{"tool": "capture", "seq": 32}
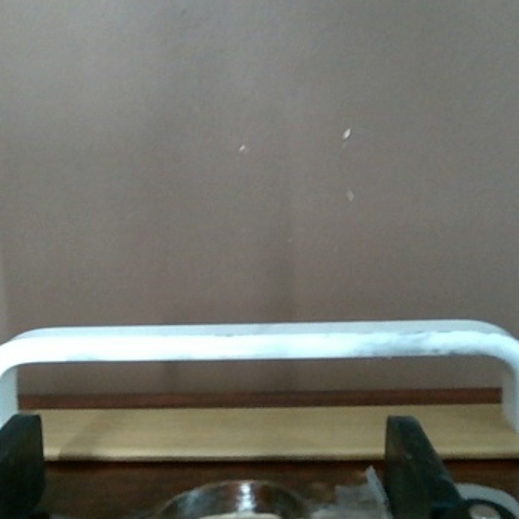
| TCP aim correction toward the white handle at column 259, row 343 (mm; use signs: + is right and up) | 14, 18 |
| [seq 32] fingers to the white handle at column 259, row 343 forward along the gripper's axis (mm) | 44 |
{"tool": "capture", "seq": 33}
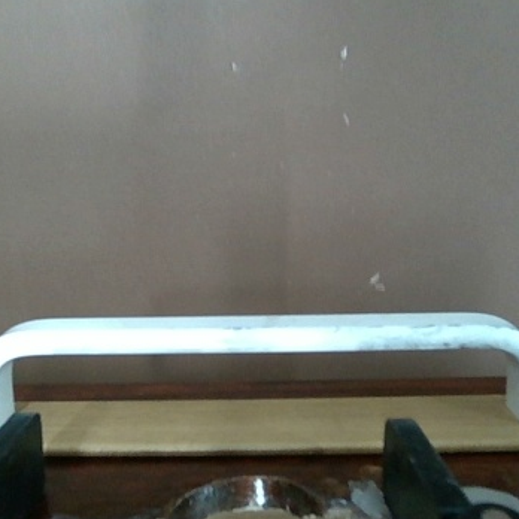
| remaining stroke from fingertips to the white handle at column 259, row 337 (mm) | 39 |
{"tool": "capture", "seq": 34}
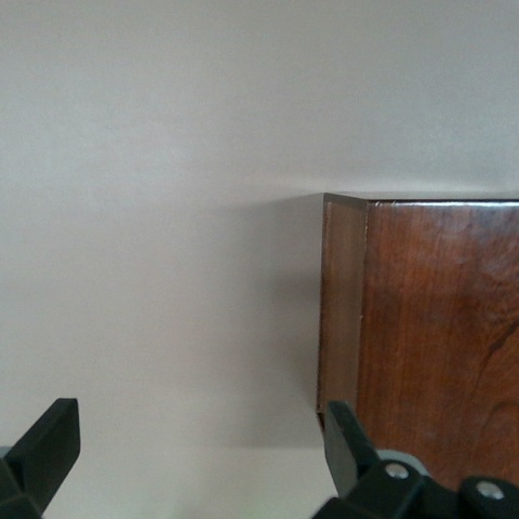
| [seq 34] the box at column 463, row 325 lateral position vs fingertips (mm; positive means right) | 241 |
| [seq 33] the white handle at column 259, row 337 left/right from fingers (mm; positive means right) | 14 |
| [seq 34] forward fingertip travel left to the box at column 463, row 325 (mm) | 245 |
